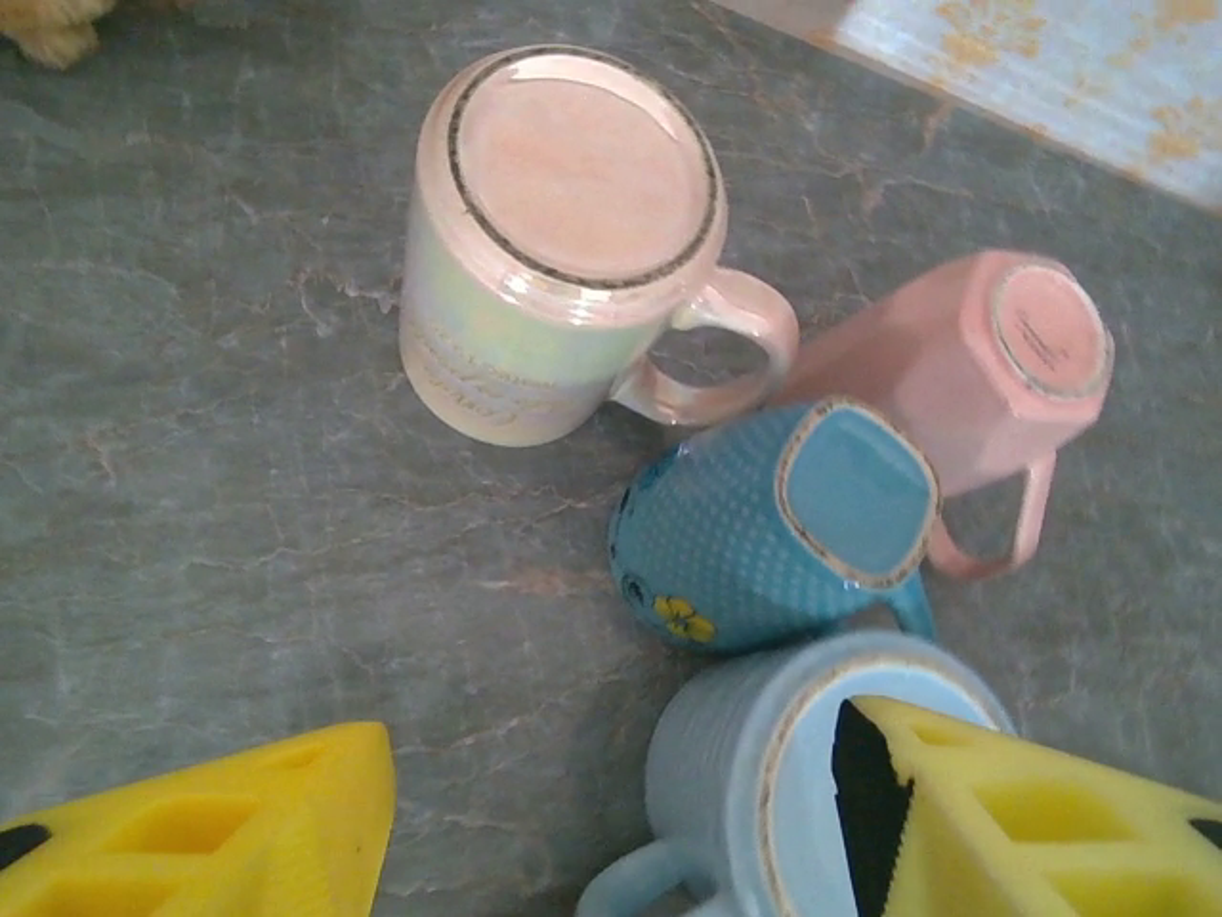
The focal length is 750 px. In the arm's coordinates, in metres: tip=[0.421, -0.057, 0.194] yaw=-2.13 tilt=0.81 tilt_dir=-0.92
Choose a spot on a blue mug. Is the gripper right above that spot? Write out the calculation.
Blue mug: at (739, 782)
Where the gripper would land: (437, 709)
Gap right in the picture ≈ 0.069 m
Gap up in the picture ≈ -0.018 m
Picture right, in the arm's axes = (cos(yaw), sin(yaw)) = (cos(-2.13), sin(-2.13)) = (-0.531, -0.848)
Picture up, in the arm's axes = (-sin(yaw), cos(yaw)) = (0.848, -0.531)
Move = gap right × picture right + gap up × picture up = 0.069 × (-0.531, -0.848) + (-0.018) × (0.848, -0.531) = (-0.052, -0.049) m
New position = tip + move = (0.421, -0.057) + (-0.052, -0.049) = (0.369, -0.106) m
Distance to move = √((-0.052)² + (-0.049)²) = 0.071 m
Lined up (within 0.02 m)? 0.071 ≥ 0.02, so no
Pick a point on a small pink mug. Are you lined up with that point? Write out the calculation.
Small pink mug: at (982, 358)
Where the gripper would land: (437, 709)
Gap right in the picture ≈ 0.144 m
Gap up in the picture ≈ 0.100 m
Picture right, in the arm's axes = (cos(yaw), sin(yaw)) = (cos(-2.13), sin(-2.13)) = (-0.531, -0.848)
Picture up, in the arm's axes = (-sin(yaw), cos(yaw)) = (0.848, -0.531)
Move = gap right × picture right + gap up × picture up = 0.144 × (-0.531, -0.848) + 0.100 × (0.848, -0.531) = (0.008, -0.175) m
New position = tip + move = (0.421, -0.057) + (0.008, -0.175) = (0.429, -0.232) m
Distance to move = √(0.008² + (-0.175)²) = 0.175 m
Lined up (within 0.02 m)? 0.175 ≥ 0.02, so no
